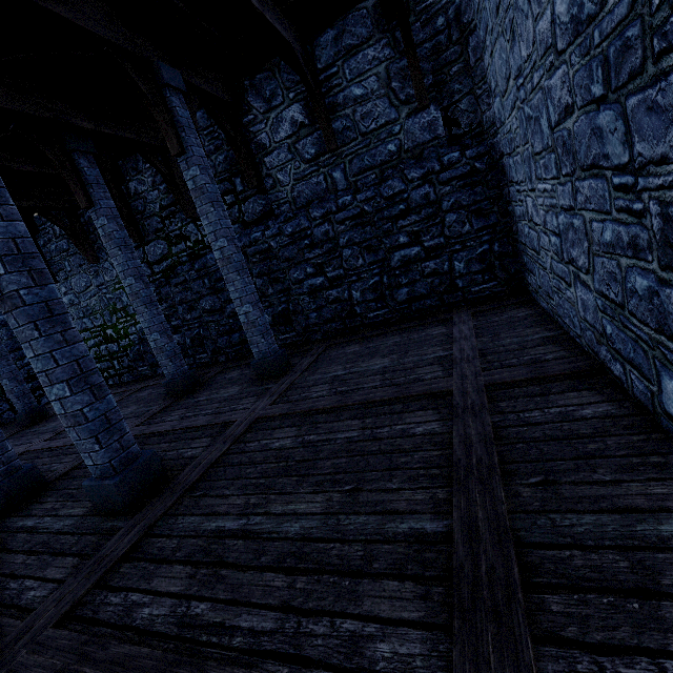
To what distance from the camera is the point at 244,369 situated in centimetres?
782

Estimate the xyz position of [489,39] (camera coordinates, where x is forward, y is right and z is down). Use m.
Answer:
(4.73, 2.15, -4.18)

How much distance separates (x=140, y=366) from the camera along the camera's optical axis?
1120 centimetres

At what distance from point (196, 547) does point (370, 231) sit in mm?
6219

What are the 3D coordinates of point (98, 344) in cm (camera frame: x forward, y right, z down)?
(1165, -824, 27)

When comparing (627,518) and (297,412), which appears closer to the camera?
(627,518)

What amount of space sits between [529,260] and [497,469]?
14.5ft

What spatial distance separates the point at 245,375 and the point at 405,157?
5608 millimetres

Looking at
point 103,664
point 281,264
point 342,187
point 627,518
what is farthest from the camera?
point 281,264

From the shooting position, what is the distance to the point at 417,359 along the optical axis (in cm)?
494

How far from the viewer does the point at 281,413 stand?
455 centimetres

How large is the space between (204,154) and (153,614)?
247 inches

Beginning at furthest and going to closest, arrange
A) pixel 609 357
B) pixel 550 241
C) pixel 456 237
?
1. pixel 456 237
2. pixel 550 241
3. pixel 609 357

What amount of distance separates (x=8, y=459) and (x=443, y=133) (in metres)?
8.78

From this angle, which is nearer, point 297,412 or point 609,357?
point 609,357

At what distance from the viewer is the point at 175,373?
24.1 ft

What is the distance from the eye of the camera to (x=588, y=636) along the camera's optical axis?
1.38 meters

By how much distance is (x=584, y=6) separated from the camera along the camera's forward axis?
6.72ft

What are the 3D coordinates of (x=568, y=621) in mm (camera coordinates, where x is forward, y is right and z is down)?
(1445, 996, 1226)

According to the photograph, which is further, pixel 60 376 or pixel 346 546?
pixel 60 376

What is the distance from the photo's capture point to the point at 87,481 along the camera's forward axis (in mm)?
3543

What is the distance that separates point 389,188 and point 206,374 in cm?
619

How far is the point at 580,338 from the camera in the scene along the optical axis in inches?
146
